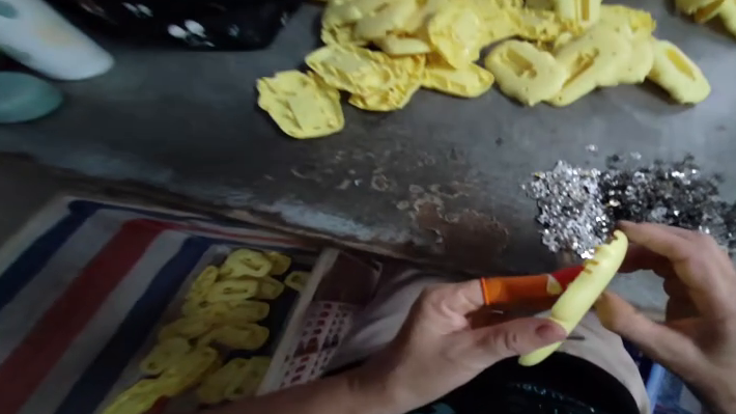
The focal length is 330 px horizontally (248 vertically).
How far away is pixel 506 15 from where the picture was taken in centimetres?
41.2

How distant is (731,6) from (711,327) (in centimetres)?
62.4

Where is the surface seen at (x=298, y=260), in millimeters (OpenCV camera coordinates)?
(-169, 194, 1051)

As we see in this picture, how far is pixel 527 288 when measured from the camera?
181mm

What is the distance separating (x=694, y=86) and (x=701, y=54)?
0.144 meters

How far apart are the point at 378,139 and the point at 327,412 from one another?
0.296 m

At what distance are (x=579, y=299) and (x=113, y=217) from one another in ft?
3.074

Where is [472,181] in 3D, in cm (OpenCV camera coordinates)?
(10.1, -3.4, 32.5)

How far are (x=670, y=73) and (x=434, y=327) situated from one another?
18.06 inches

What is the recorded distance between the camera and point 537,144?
0.332 m

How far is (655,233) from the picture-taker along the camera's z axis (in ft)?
0.469

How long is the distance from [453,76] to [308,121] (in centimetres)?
17.3

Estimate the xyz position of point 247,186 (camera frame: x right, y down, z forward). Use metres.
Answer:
(-0.101, -0.026, 0.379)

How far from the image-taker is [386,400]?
7.45 inches

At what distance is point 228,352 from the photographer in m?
1.013

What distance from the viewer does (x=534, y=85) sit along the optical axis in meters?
0.339

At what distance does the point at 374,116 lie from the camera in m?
0.389

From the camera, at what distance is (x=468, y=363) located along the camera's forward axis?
17.1 centimetres
